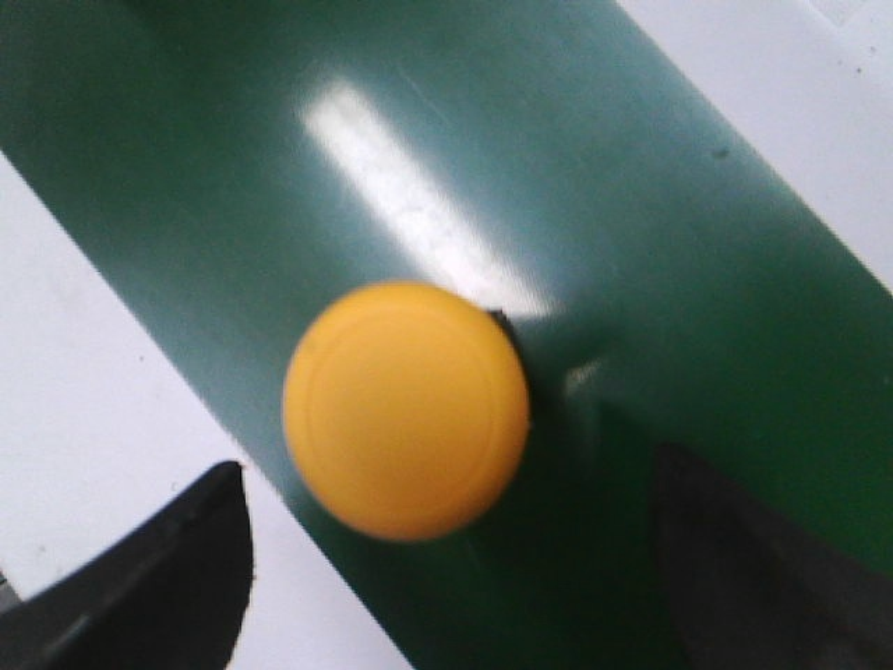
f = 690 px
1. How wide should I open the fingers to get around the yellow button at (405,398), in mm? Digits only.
44
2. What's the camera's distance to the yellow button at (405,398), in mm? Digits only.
117
